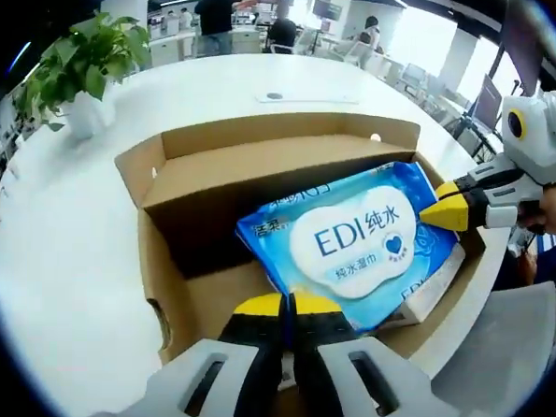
Input: Tell me how far into the scene the pack at (357, 239) sits, measured from the camera. Answer in inches.
Output: 5.1 inches.
Input: Where along the depth axis is the open shoe box at (263, 169), counting from the camera (inches)?
Output: 5.9 inches.
Input: Tell me the distance between point (349, 53) and the pack at (357, 239). Answer in inches.
Output: 121.9 inches.
Input: In terms of depth, which comes first from the camera: point (220, 118) or point (355, 98)?
Output: Point (220, 118).
Input: From this vantage point, how far off is point (358, 75) (inches)?
Output: 28.6 inches.
Input: Which is farther from the spot the photo was taken from, point (349, 53) or point (249, 196)?
Output: Point (349, 53).
Input: Tell me how far into the scene point (390, 70) sits, measured from the camera. Answer in inches.
Output: 124.2 inches.
